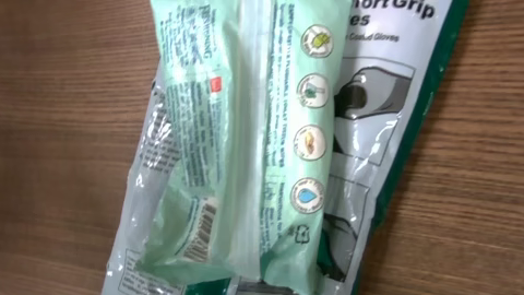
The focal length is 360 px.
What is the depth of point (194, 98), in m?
0.134
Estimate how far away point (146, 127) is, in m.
0.177
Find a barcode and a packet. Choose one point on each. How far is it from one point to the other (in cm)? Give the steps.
Barcode: at (195, 251), depth ~ 14.1 cm
Packet: at (251, 50), depth ~ 12.8 cm
Difference across the image ~ 7.8 cm
Depth difference = 14.1 - 12.8 = 1.3 cm
Distance = sqrt(difference across the image**2 + depth difference**2) = sqrt(7.8**2 + 1.3**2) = 7.9 cm
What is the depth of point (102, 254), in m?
0.210
